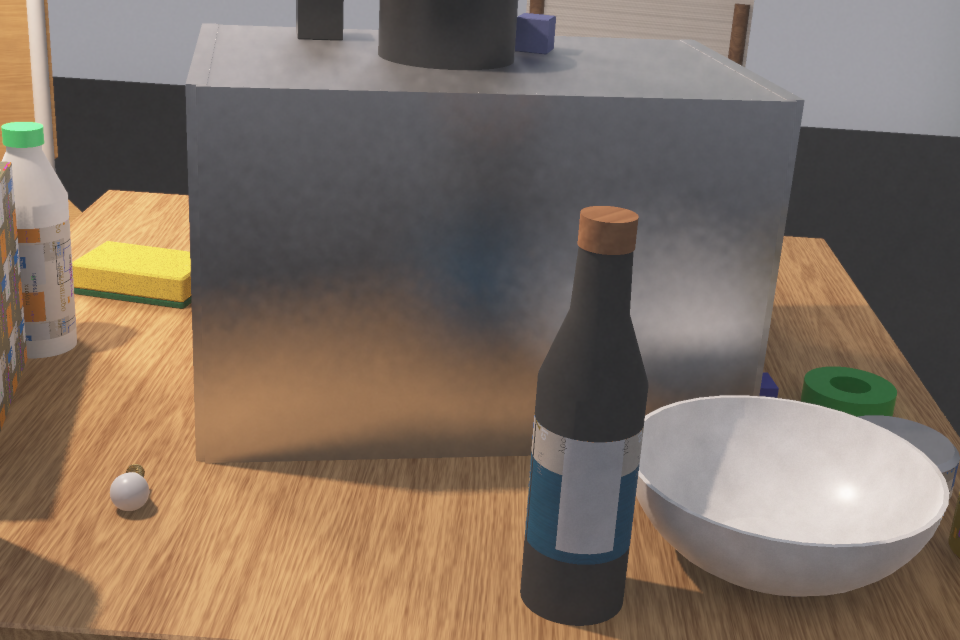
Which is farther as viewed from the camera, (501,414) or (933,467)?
(501,414)

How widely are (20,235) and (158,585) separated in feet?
1.192

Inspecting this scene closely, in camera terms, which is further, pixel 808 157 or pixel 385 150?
pixel 808 157

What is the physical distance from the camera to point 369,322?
838 mm

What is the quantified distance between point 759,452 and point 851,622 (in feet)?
0.504

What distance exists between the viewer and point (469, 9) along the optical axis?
848 mm

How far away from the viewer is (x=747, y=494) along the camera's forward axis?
2.756ft

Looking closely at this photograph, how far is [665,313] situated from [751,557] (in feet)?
0.735

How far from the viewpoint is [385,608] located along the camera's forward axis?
713 millimetres

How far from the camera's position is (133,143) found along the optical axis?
435.8 cm

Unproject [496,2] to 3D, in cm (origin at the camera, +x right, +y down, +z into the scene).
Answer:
(1.1, -21.5, 85.6)

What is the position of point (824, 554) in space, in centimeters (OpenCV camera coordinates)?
(18.5, 12.6, 68.1)

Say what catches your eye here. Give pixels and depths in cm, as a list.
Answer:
- sponge [135, 274]: 111.1 cm
- bottle [587, 436]: 66.5 cm

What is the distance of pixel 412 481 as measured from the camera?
33.49 inches

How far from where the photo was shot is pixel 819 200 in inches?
164.77

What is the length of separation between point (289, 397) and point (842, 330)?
557mm

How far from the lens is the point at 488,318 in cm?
85.0
